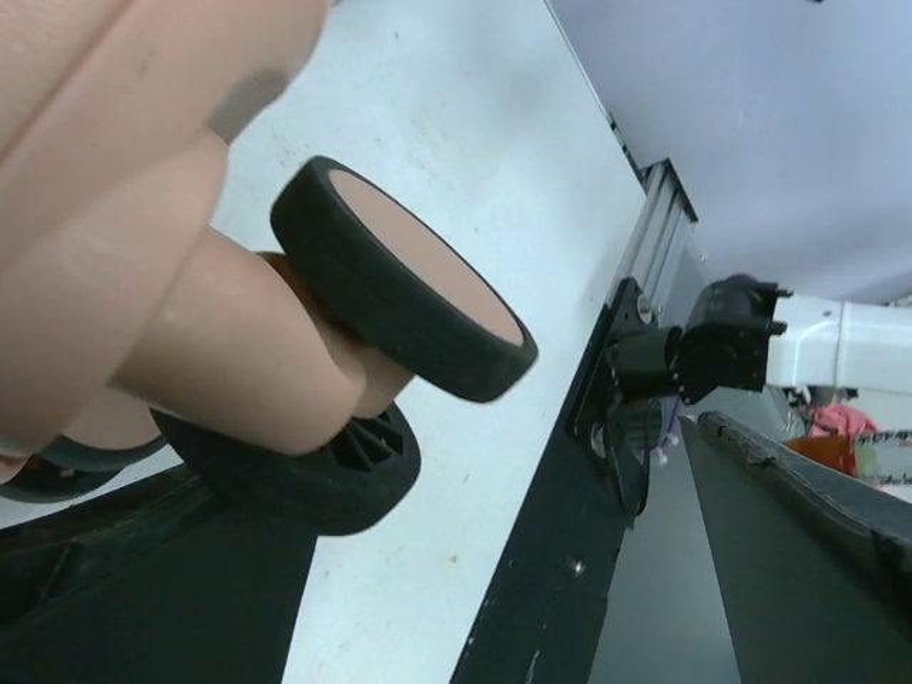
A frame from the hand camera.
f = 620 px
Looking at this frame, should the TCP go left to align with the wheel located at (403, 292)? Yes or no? yes
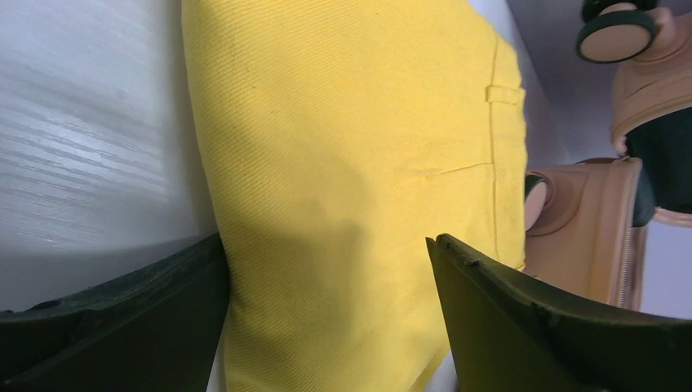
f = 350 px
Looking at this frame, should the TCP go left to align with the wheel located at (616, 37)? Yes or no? no
